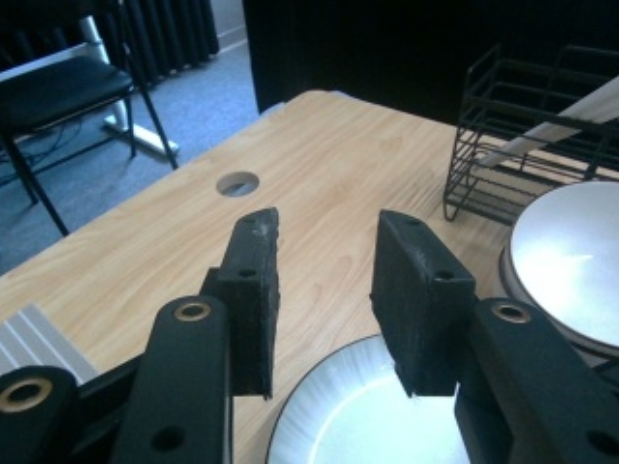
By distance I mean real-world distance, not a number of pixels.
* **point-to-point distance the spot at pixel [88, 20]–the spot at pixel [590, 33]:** 1639 millimeters.
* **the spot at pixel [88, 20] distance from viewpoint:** 1551 millimeters.
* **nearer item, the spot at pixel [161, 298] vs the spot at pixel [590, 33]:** The spot at pixel [161, 298].
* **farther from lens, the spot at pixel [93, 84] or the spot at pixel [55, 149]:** The spot at pixel [55, 149].
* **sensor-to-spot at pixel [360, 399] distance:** 270 millimeters.
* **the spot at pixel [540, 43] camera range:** 1119 millimeters.
